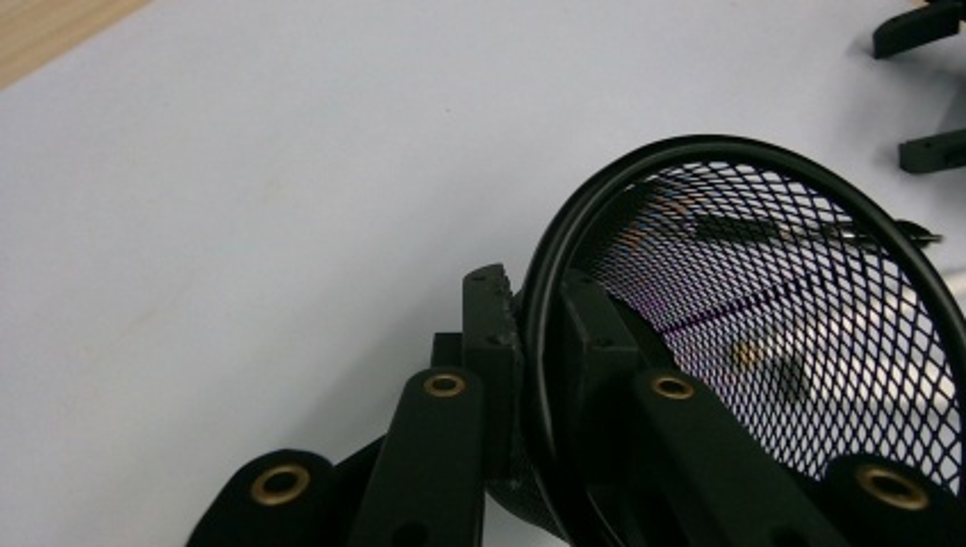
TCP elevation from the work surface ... 11 cm.
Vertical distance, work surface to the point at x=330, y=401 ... 0 cm.
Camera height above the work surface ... 21 cm.
